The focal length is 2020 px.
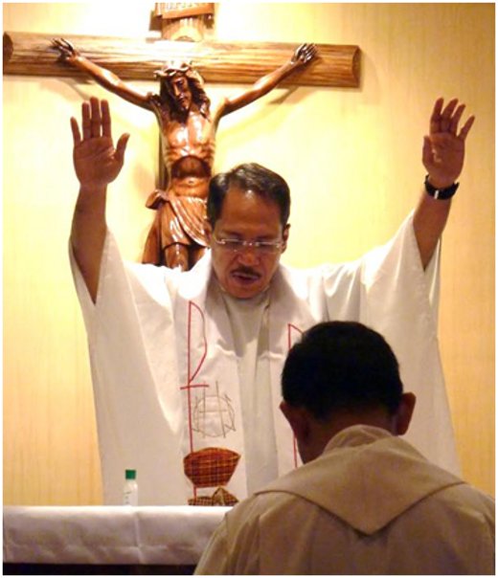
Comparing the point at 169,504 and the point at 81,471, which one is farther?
the point at 81,471

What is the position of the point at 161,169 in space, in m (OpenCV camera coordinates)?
(-0.37, -0.50, 8.50)

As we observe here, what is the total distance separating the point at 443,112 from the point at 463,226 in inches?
126

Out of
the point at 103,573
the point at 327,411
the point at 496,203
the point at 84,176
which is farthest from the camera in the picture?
the point at 496,203

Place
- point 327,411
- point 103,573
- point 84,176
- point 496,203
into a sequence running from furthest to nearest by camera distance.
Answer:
1. point 496,203
2. point 84,176
3. point 103,573
4. point 327,411

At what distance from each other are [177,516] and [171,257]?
13.0 feet

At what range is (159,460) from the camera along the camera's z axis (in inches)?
221

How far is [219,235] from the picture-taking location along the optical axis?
570 cm

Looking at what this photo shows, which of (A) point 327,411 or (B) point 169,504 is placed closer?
(A) point 327,411

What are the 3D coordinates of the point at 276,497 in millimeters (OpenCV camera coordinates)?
(42, 322, 3131)

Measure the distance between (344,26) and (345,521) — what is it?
19.8 ft

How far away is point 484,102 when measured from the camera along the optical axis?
885 centimetres

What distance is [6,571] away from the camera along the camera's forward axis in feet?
13.2

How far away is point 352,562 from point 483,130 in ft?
19.5

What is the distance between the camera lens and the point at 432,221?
5692 mm

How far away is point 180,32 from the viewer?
8.56 metres

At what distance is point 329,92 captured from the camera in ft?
28.6

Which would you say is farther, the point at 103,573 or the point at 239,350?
the point at 239,350

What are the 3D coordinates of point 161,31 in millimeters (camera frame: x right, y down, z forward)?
(-374, -1103, 8646)

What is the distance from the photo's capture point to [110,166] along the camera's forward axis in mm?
5437

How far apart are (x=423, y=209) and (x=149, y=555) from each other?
78.2 inches

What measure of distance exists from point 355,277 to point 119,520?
82.7 inches

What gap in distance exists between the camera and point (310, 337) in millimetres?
3390
